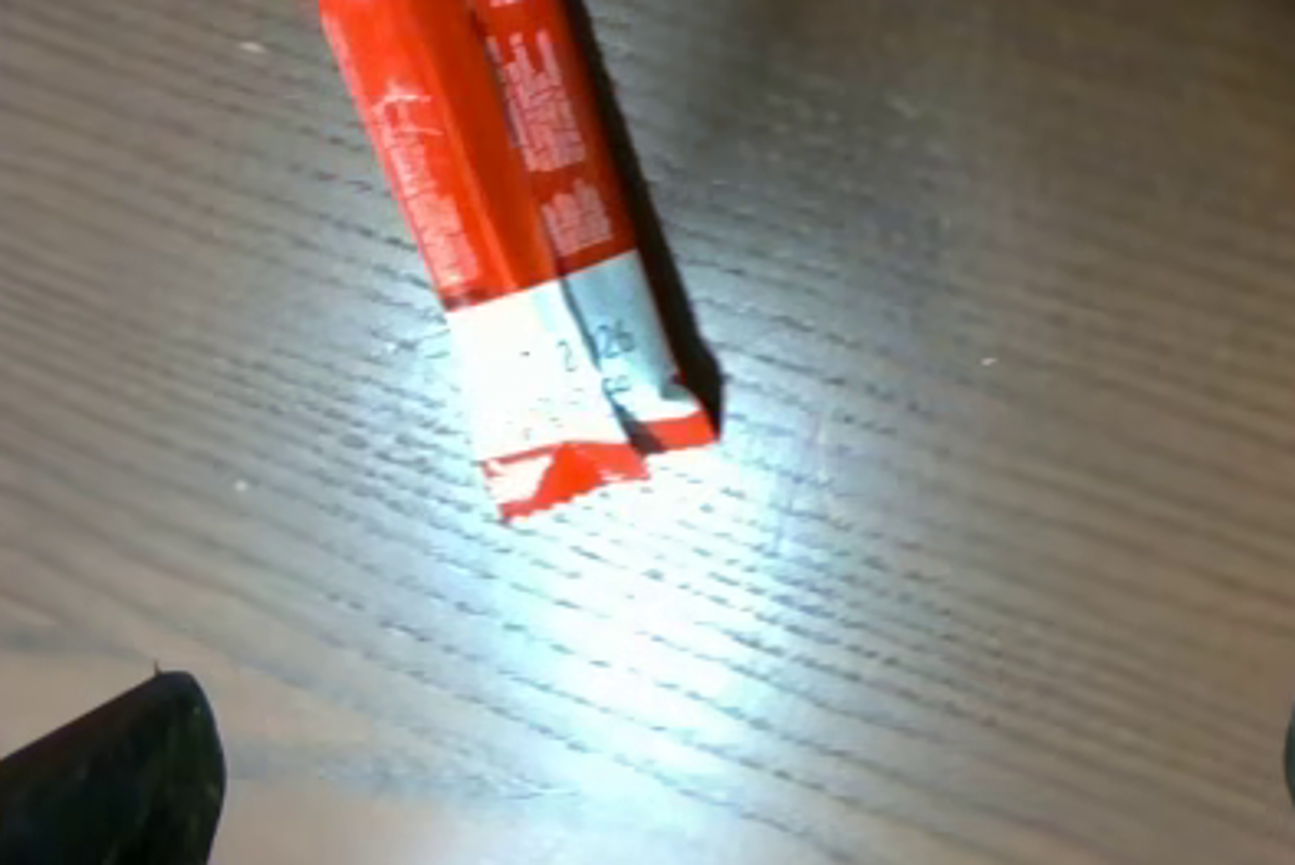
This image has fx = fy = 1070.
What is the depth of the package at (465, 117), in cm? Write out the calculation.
Actual size ~ 2.7 cm
Endpoints: (377, 150), (587, 72)
Size in the image = sqrt((587 - 377)**2 + (150 - 72)**2) = 224 px
Distance from the camera = focal length * actual size / size in the image = 1070 * 2.7 / 224 = 12.9 cm
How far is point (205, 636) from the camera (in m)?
0.183
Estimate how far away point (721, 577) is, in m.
0.161
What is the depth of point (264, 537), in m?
0.172
